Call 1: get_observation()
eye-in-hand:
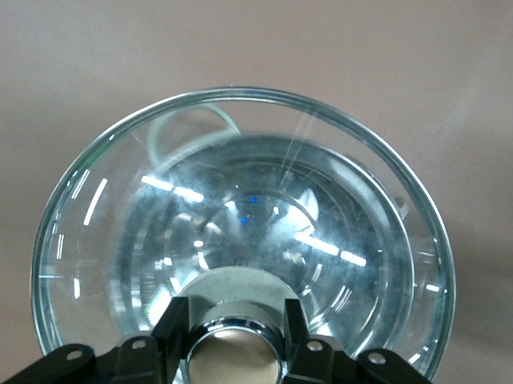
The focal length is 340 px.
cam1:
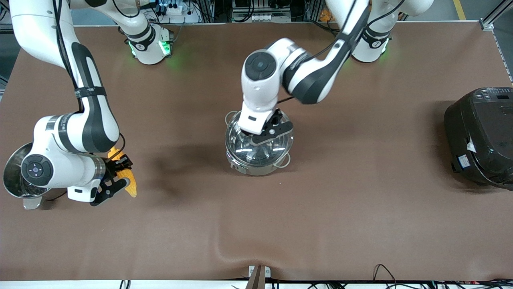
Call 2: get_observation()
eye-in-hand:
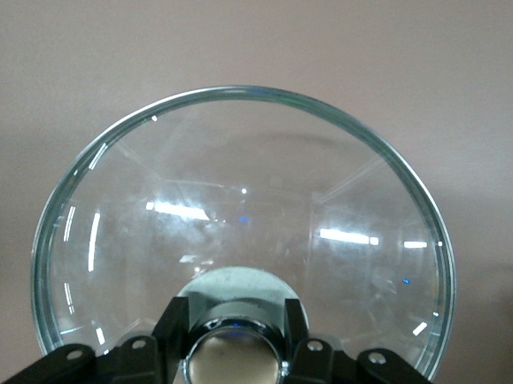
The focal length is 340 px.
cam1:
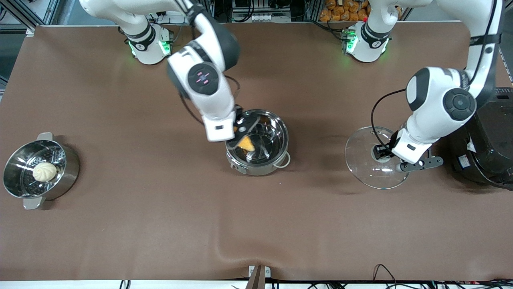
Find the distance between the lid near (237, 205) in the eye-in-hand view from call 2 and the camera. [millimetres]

277

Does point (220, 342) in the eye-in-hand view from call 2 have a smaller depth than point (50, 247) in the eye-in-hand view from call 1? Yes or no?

yes

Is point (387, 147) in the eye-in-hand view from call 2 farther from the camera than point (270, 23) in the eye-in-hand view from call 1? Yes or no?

no

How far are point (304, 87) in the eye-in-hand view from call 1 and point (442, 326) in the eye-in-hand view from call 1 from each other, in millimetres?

269

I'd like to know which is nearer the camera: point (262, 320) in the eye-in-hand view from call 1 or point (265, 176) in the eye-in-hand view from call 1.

point (262, 320) in the eye-in-hand view from call 1

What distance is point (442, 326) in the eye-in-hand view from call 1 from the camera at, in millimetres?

206

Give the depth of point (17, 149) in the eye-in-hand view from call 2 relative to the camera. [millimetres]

326

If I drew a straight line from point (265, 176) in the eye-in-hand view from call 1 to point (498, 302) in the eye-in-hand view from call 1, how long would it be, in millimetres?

351

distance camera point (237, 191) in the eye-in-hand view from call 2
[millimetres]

278

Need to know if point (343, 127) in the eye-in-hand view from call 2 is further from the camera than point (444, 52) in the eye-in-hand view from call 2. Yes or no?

no

